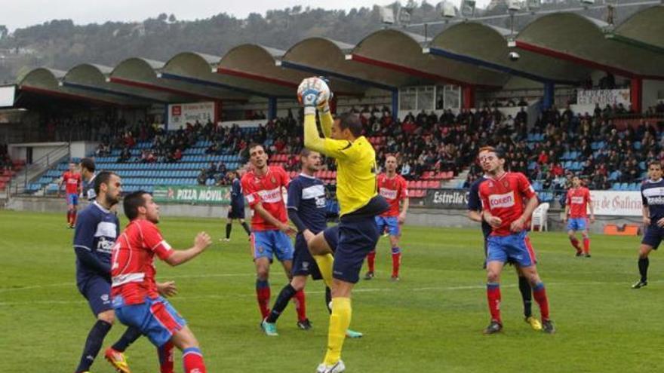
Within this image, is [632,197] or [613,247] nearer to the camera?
[613,247]

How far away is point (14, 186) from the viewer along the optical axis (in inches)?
2869

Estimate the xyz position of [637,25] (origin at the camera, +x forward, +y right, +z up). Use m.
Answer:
(45.12, 12.19, 6.45)

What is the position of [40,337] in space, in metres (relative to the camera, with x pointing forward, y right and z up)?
(12.84, -3.31, -1.71)

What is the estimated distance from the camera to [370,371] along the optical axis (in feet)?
35.2

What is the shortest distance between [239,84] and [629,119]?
25655 mm

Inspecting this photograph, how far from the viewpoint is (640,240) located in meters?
35.5

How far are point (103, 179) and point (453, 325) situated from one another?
215 inches

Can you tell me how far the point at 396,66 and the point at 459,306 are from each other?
41148 millimetres

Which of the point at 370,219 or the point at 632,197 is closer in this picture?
the point at 370,219

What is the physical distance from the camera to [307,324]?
13828 mm

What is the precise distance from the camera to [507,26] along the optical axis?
67875 millimetres

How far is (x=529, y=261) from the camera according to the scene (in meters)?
13.6

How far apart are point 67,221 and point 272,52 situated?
61.9ft

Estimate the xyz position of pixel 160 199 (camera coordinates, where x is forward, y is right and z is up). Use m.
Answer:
(56.75, -8.62, -0.64)

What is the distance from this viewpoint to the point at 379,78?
61.5m

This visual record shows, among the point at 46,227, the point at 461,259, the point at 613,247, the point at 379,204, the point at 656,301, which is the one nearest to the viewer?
the point at 379,204

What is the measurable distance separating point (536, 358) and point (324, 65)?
1925 inches

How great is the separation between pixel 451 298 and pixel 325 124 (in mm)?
6991

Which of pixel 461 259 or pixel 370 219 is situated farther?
pixel 461 259

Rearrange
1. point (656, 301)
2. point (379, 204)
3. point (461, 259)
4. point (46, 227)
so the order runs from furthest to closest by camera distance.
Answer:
point (46, 227) > point (461, 259) > point (656, 301) > point (379, 204)

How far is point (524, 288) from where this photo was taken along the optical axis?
1412 cm

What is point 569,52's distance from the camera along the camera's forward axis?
164ft
